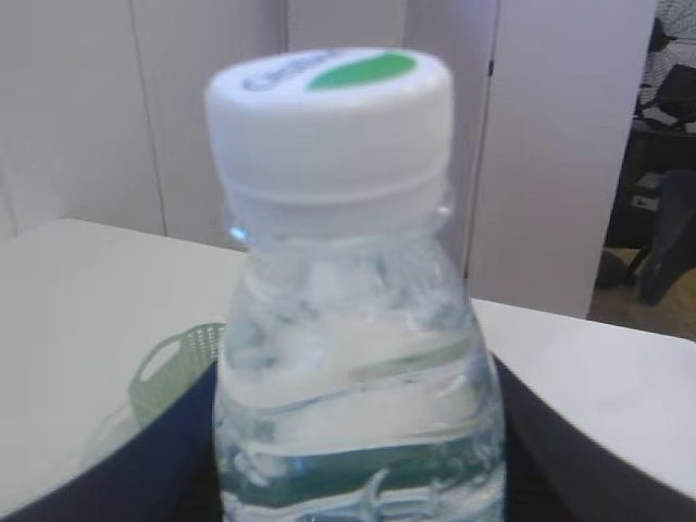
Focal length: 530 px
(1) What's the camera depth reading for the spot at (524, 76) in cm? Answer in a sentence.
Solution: From the viewpoint of this photo, the spot at (524, 76) is 160 centimetres away.
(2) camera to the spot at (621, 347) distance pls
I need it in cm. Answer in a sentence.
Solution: The spot at (621, 347) sits 74 centimetres from the camera.
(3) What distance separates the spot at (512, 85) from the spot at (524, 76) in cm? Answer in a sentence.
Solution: Going straight from the spot at (512, 85) to the spot at (524, 76) covers 4 centimetres.
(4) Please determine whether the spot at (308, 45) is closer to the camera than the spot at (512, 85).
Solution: no
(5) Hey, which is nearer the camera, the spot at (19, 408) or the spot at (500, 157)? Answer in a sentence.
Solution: Out of the spot at (19, 408) and the spot at (500, 157), closest to the camera is the spot at (19, 408).
